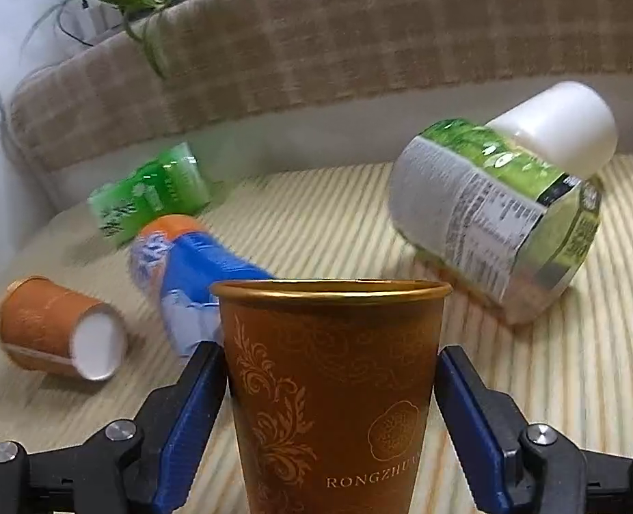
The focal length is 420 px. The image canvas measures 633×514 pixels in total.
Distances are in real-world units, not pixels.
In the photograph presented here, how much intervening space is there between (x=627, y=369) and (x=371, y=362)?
15.6 cm

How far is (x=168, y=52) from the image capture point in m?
0.371

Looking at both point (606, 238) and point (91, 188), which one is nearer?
point (606, 238)

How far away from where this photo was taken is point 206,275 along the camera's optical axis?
0.206 meters

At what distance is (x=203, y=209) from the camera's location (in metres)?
0.405

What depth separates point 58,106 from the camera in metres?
0.449

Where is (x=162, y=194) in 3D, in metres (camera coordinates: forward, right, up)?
(0.371, -0.144, 0.057)

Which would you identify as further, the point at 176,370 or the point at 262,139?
the point at 262,139

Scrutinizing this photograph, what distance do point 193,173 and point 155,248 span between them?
145 millimetres

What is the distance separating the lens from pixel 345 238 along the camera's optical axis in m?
0.306

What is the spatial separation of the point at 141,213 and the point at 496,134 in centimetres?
31.4

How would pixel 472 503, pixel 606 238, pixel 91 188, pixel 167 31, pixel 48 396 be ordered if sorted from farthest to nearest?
pixel 91 188 → pixel 167 31 → pixel 48 396 → pixel 606 238 → pixel 472 503

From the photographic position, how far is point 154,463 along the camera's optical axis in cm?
7.2

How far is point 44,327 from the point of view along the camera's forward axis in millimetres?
227

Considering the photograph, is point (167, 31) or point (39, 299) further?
point (167, 31)

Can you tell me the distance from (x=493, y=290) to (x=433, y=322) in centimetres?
9.0

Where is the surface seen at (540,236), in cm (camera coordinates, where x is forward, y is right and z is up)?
(16.2, 9.6, 0.8)

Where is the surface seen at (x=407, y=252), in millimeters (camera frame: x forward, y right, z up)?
(275, 60, 3)

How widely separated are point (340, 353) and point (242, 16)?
0.345 meters

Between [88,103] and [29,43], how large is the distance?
0.256m

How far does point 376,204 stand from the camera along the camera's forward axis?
329 mm

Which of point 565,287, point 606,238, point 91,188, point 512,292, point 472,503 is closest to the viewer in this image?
point 472,503

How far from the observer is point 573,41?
265 mm
